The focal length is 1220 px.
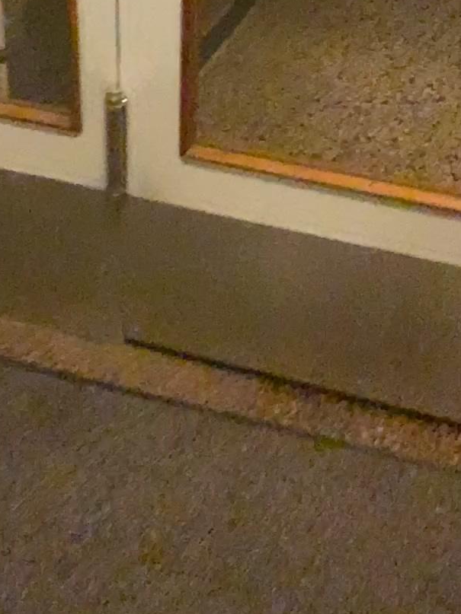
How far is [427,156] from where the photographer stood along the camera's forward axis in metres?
2.80

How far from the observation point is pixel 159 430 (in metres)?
2.00

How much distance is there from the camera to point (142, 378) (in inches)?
82.4

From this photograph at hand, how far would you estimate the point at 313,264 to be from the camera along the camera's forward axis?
6.17 ft

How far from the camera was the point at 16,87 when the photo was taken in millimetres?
2755

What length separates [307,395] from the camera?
204 cm

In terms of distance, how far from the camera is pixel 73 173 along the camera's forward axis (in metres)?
1.94

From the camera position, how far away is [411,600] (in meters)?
1.76

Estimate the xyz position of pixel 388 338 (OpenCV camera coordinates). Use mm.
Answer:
(246, 48, 1928)

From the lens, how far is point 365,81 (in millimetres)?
3078
